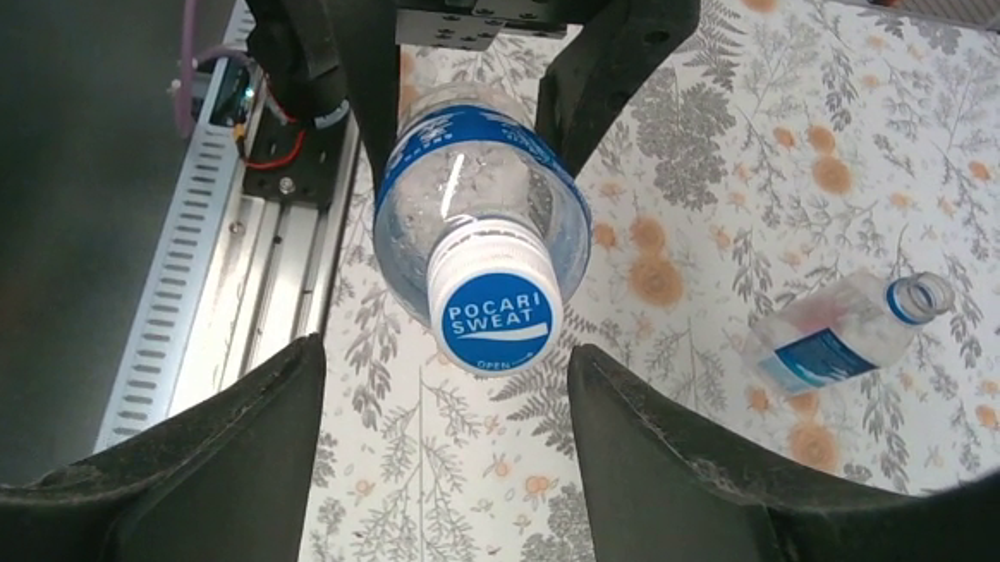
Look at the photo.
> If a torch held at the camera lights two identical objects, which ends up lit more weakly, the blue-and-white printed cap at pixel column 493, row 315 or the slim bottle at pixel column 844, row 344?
The slim bottle
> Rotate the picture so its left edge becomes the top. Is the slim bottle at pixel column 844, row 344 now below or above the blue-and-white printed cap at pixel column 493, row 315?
Below
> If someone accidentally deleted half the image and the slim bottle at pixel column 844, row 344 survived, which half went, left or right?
Left
